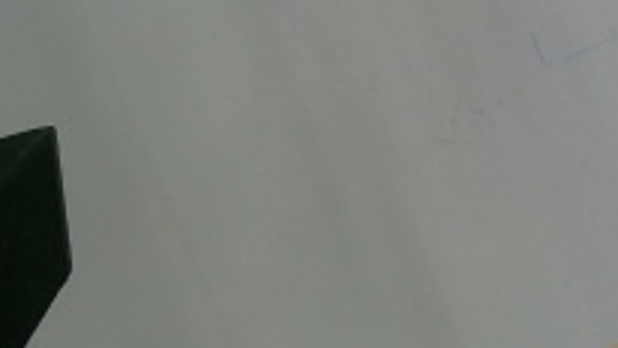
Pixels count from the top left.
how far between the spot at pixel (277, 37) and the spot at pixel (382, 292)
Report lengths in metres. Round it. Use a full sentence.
A straight line from the spot at pixel (277, 37) to the spot at pixel (382, 292) would be 0.14 m long.

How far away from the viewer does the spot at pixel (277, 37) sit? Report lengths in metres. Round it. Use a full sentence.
The range from the camera to the spot at pixel (277, 37) is 0.32 m.

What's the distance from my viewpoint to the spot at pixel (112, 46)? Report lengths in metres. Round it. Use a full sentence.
In this image, the depth of the spot at pixel (112, 46) is roughly 0.32 m.

